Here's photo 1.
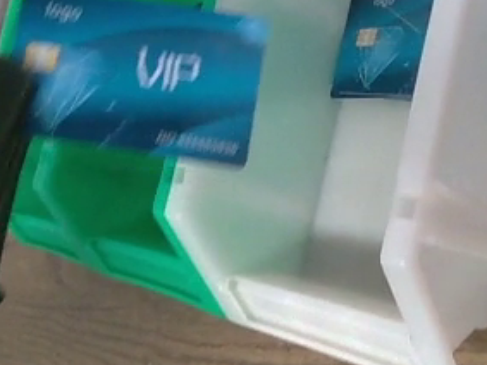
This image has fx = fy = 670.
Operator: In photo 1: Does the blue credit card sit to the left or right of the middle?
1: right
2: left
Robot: 2: left
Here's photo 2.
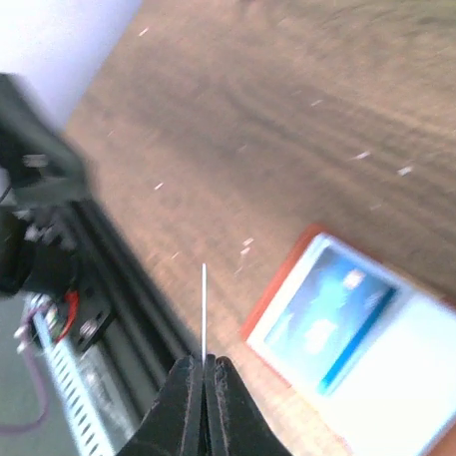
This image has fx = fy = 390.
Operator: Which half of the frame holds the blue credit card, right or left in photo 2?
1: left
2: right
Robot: 2: right
